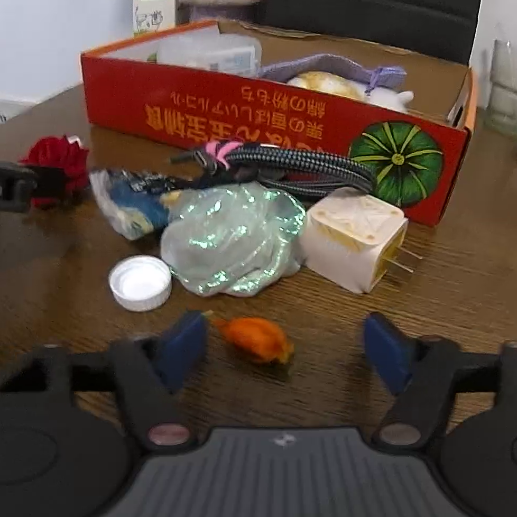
**Along the viewing direction, how far away is the shiny plastic wrap at pixel (228, 239)? (in centimeters)**
16.6 centimetres

**How wide is the shiny plastic wrap at pixel (228, 239) where the fingers would close on it? (in centimeters)**
6.4 centimetres

**What is the Euclidean distance between the shiny plastic wrap at pixel (228, 239) and the bottle cap at pixel (140, 282)? (in centimeters)**
5.1 centimetres

